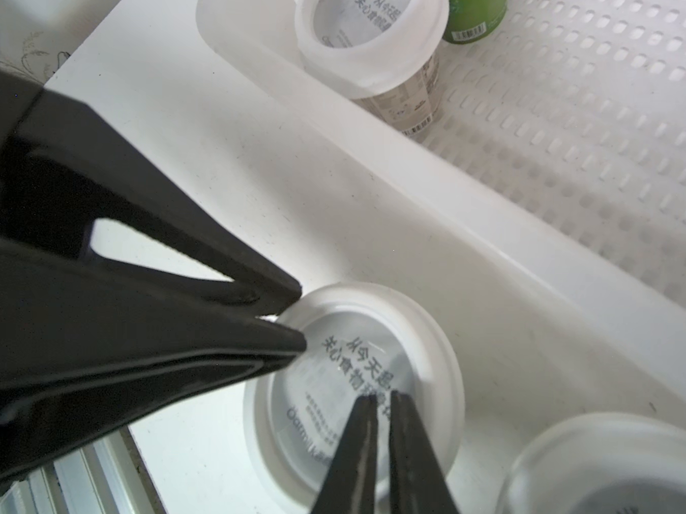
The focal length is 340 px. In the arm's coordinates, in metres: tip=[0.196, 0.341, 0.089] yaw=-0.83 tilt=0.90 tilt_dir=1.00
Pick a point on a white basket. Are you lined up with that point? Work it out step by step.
White basket: pixel (653, 108)
Spot straight below the gripper: (380, 412)
Offset right in the image ≈ 0.125 m
Offset up in the image ≈ 0.131 m
Image right, in the arm's axes = (cos(yaw), sin(yaw)) = (cos(-0.83), sin(-0.83)) = (0.675, -0.738)
Image up, in the arm's axes = (-sin(yaw), cos(yaw)) = (0.738, 0.675)
Move = offset right × image right + offset up × image up = 0.125 × (0.675, -0.738) + 0.131 × (0.738, 0.675) = (0.181, -0.004) m
Target = tip + move = (0.196, 0.341) + (0.181, -0.004) = (0.377, 0.337) m
Length of the move = √(0.181² + (-0.004)²) = 0.181 m
Lined up (within 0.02 m)? 0.181 ≥ 0.02, so no
